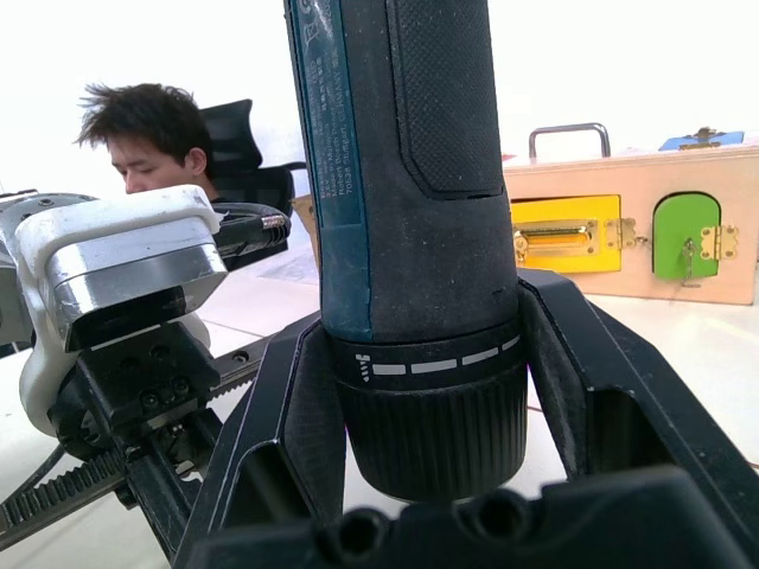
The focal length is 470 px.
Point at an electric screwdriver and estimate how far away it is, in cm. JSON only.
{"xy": [394, 74], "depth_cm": 7.0}
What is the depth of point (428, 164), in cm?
7.3
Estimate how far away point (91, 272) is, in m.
0.10
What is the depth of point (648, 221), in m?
0.36
